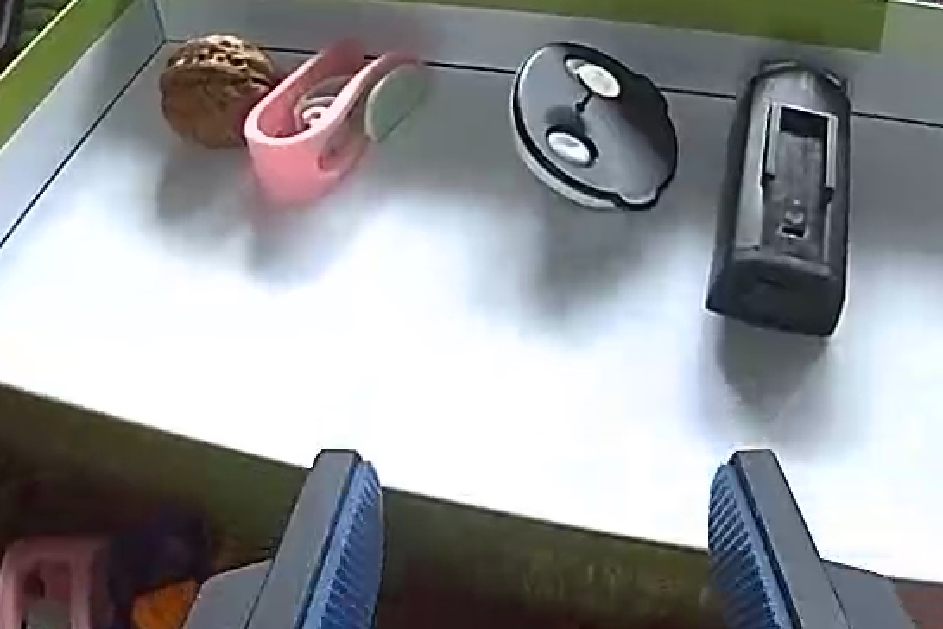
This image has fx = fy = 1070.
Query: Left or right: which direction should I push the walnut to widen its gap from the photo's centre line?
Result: left
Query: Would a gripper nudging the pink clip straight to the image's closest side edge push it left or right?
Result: left
